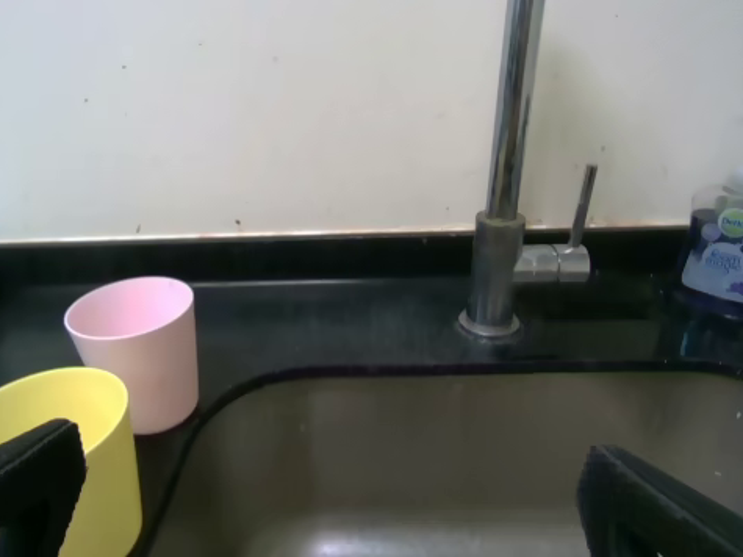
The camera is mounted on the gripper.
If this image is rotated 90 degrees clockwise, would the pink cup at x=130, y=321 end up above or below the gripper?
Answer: above
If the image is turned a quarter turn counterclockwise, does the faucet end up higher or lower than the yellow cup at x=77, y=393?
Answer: higher
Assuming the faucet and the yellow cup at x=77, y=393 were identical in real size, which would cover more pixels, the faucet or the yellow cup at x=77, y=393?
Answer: the yellow cup
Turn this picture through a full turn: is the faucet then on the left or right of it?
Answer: right
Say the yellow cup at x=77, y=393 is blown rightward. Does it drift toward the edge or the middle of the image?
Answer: the middle
